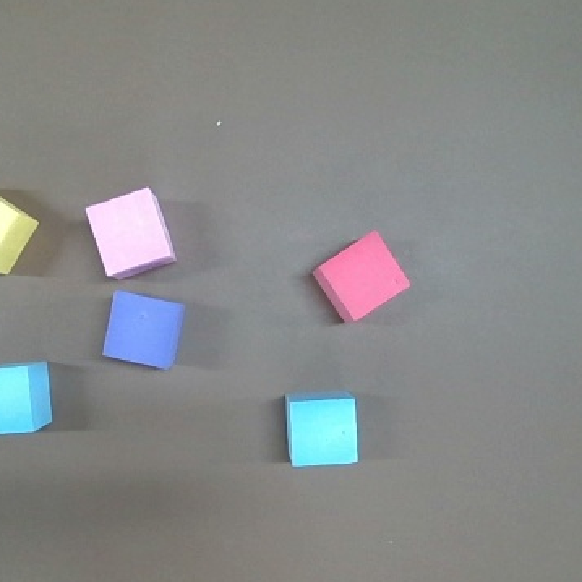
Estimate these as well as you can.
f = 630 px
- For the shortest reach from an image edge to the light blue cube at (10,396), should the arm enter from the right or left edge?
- left
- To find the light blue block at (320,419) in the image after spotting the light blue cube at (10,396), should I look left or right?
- right
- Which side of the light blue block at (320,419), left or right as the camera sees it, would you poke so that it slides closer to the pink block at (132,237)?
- right
